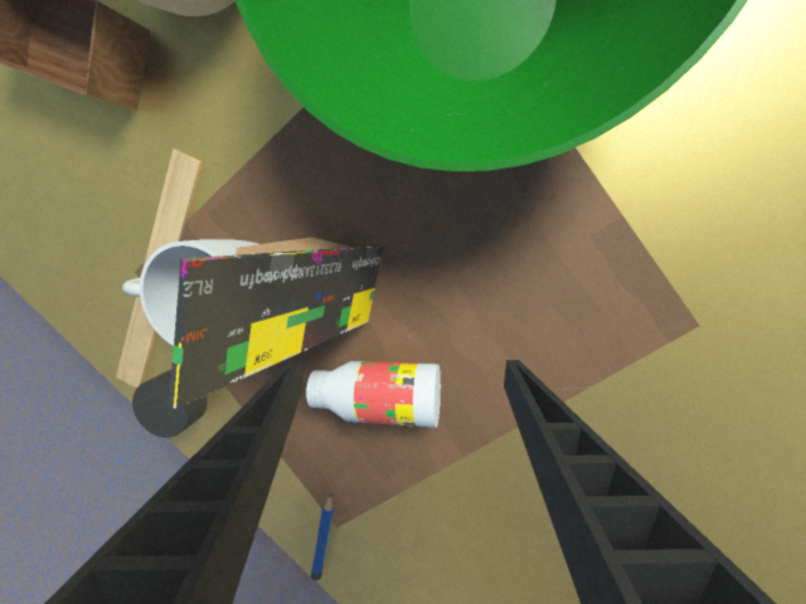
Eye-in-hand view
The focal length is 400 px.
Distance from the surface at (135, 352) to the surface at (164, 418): 7 centimeters
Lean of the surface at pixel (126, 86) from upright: 0 degrees
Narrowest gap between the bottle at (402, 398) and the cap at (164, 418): 12 centimeters
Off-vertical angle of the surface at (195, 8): 12 degrees
